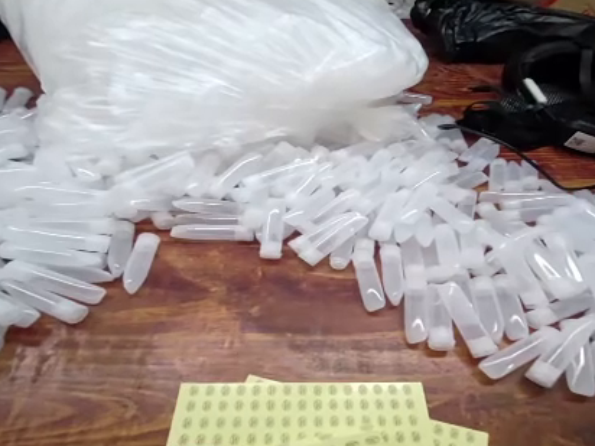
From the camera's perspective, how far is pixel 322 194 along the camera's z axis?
43.0cm

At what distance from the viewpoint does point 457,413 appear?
28.2 centimetres

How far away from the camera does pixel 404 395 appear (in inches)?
11.44

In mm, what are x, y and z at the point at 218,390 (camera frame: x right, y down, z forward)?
(-51, 146, 293)

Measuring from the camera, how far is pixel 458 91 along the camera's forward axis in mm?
713

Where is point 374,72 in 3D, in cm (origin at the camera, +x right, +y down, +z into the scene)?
(7.3, -18.3, 43.0)

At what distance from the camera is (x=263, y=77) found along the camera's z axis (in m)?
0.42

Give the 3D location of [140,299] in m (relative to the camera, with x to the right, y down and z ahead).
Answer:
(-0.121, 0.080, 0.358)

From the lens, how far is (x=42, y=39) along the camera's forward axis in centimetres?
46.3

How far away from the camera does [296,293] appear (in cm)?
36.5

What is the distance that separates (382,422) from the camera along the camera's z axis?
0.28 metres

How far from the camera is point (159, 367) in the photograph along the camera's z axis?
308 mm

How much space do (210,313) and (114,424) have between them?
0.11 metres
